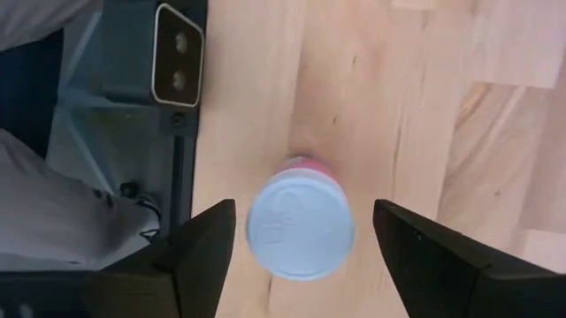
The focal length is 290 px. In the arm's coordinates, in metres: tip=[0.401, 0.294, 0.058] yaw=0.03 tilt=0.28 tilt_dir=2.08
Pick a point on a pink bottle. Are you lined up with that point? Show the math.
Pink bottle: pixel (301, 225)
Where the gripper would land: (308, 210)
Gap right in the image ≈ -0.002 m
Gap up in the image ≈ 0.001 m
Image right, in the arm's axes = (cos(yaw), sin(yaw)) = (cos(0.03), sin(0.03)) = (1.000, 0.030)
Image up, in the arm's axes = (-sin(yaw), cos(yaw)) = (-0.030, 1.000)
Move = gap right × image right + gap up × image up = -0.002 × (1.000, 0.030) + 0.001 × (-0.030, 1.000) = (-0.002, 0.001) m
New position = tip + move = (0.401, 0.294) + (-0.002, 0.001) = (0.399, 0.295) m
Distance to move = √((-0.002)² + 0.001²) = 0.002 m
Lined up (within 0.02 m)? 0.002 < 0.02, so yes
